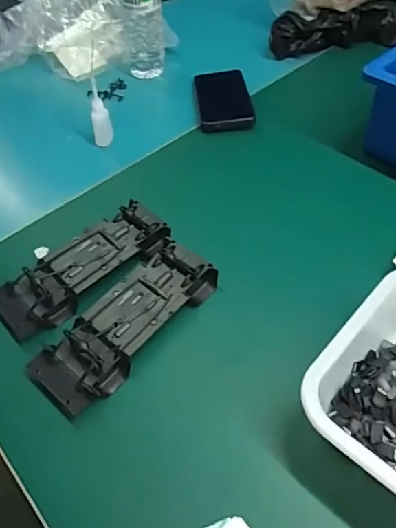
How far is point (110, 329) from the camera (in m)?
0.42
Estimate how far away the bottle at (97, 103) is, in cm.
61.7
